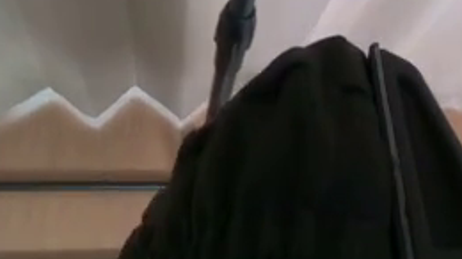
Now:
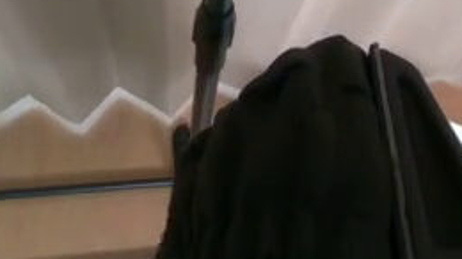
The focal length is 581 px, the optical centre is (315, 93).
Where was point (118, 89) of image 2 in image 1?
[134, 88]
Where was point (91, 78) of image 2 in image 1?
[110, 75]
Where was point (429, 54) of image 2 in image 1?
[441, 80]
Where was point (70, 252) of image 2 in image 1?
[76, 246]
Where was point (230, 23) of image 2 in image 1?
[250, 27]
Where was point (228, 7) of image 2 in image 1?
[249, 11]
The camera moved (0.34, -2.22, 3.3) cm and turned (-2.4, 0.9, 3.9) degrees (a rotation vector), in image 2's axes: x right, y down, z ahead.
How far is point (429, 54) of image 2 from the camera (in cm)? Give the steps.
Same point in image 1: (441, 80)
Lens distortion: small
Corrected for the turn = (441, 80) rotated by (2.4, -0.9, -3.9) degrees = (430, 47)
Disparity in y = 47 - 54 = -7 px, too small to triangulate
Depth by eye: about 124.9 cm
